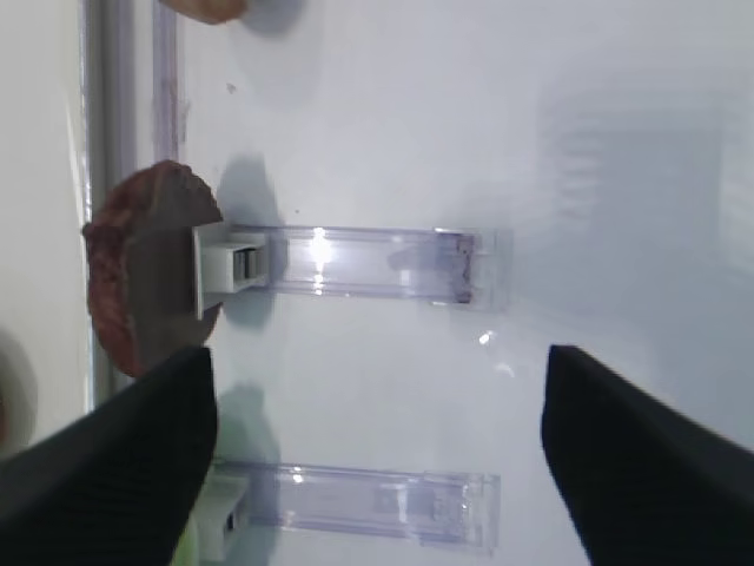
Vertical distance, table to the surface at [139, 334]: 3.3 inches
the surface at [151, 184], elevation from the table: 2.8 inches
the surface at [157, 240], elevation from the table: 2.8 inches
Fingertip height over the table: 6.3 inches
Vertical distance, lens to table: 10.9 inches
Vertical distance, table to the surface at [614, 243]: 0.0 inches
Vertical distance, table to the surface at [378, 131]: 0.0 inches
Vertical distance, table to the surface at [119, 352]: 3.4 inches
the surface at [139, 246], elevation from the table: 3.2 inches
